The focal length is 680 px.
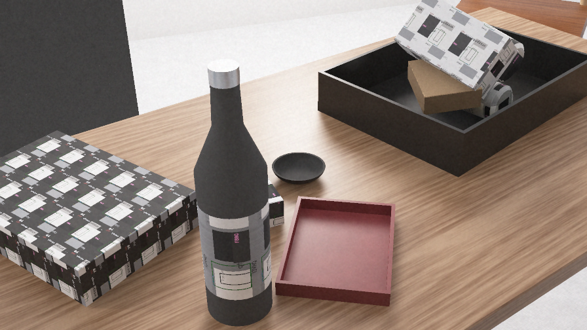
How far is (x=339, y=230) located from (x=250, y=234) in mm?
230

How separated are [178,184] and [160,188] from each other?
24 millimetres

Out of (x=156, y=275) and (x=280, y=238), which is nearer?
(x=156, y=275)

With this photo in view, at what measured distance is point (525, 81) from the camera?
1296 millimetres

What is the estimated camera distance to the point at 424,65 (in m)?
1.143

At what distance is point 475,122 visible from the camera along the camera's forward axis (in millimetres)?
1162

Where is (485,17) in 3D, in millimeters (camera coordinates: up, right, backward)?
(346, 449, -1601)

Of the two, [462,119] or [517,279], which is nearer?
[517,279]

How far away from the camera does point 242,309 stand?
756mm

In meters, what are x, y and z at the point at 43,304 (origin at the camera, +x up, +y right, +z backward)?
(-0.164, -0.294, -0.803)

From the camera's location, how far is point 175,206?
0.875 meters

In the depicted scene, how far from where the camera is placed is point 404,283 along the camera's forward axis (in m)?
0.826

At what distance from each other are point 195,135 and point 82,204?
0.303 meters

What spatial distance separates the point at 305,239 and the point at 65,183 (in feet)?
1.090

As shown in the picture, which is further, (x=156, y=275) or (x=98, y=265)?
(x=156, y=275)

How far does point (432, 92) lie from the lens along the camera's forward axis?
3.561ft

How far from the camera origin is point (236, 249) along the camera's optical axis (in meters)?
0.711
